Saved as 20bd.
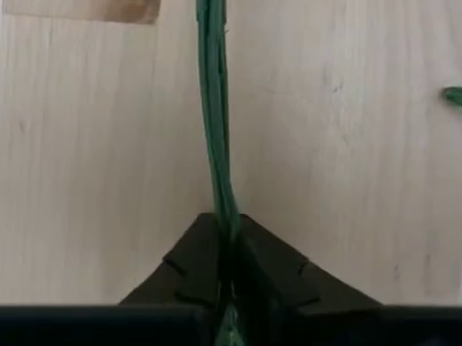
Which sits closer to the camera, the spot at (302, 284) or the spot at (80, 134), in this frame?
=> The spot at (302, 284).
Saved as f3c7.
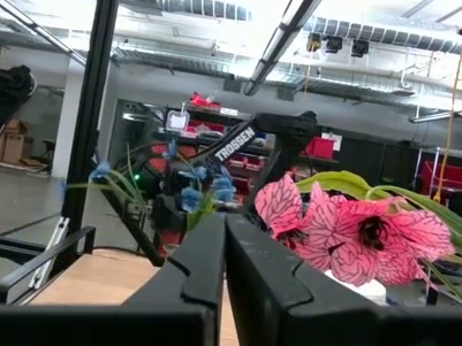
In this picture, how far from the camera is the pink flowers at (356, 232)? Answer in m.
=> Approximately 0.183 m.
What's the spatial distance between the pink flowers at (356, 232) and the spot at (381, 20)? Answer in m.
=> Approximately 4.437 m.
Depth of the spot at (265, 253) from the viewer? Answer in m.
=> Approximately 0.081 m.
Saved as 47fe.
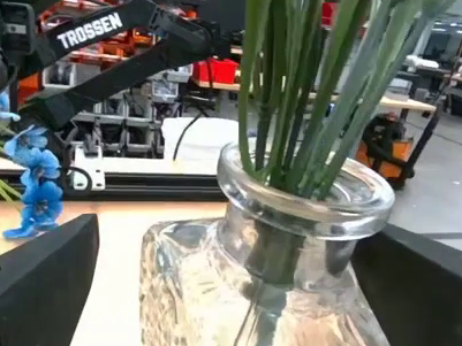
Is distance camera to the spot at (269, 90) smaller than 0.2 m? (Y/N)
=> Y.
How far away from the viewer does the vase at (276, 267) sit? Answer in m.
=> Approximately 0.098 m.
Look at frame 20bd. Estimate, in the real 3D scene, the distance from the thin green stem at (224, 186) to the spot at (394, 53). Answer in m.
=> Approximately 0.060 m.
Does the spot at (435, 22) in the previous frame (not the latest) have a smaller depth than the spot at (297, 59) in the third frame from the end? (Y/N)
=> N.
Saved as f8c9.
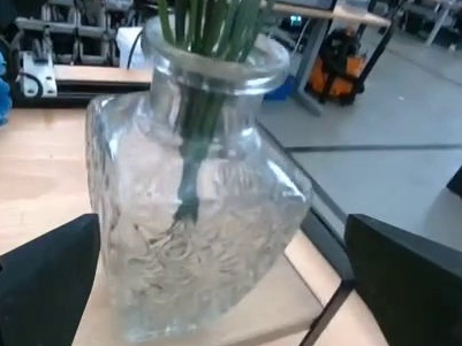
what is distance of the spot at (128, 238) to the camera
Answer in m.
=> Approximately 0.113 m.
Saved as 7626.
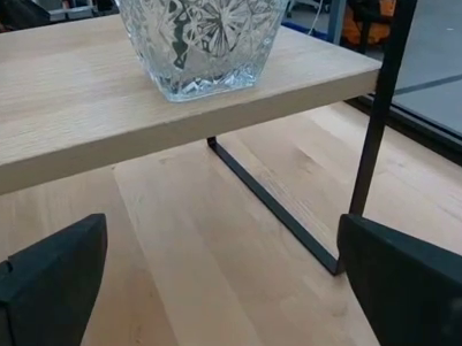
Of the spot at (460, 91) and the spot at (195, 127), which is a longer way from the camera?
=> The spot at (460, 91).
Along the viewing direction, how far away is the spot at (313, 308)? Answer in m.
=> Approximately 0.248 m.
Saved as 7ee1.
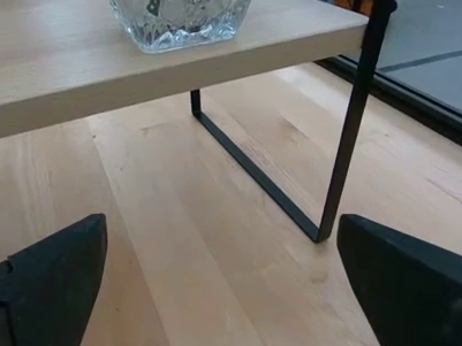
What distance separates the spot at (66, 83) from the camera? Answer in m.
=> Approximately 0.123 m.
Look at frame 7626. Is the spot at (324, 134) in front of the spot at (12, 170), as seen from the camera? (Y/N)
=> N.
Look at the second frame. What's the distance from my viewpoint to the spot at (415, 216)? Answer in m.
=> Approximately 0.178 m.
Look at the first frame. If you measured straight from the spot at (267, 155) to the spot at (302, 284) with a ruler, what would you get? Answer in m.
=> Approximately 0.052 m.
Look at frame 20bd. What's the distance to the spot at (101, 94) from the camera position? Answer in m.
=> Approximately 0.113 m.
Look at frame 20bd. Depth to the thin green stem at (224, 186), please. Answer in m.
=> Approximately 0.103 m.
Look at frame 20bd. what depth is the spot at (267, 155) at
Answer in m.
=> Approximately 0.114 m.
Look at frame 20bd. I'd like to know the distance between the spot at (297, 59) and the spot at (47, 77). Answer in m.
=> Approximately 0.077 m.
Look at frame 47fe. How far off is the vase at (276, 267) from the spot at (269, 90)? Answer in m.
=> Approximately 0.045 m.
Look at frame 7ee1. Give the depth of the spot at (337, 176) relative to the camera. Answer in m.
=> Approximately 0.225 m.
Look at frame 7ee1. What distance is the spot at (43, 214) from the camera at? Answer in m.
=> Approximately 0.276 m.
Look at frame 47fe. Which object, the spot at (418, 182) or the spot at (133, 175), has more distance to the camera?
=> The spot at (418, 182).
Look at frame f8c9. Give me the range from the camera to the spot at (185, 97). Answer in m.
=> Approximately 0.103 m.
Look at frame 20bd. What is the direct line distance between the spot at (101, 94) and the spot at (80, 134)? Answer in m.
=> Approximately 0.015 m.
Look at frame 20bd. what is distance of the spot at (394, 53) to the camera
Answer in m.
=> Approximately 0.109 m.
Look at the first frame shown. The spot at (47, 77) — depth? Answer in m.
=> Approximately 0.113 m.
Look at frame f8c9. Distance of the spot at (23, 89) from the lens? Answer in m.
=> Approximately 0.551 m.
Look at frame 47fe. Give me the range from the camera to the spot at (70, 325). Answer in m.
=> Approximately 0.086 m.
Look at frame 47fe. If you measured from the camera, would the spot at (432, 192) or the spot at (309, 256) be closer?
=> The spot at (309, 256).
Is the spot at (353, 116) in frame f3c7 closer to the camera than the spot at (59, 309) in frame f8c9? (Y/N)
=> N.
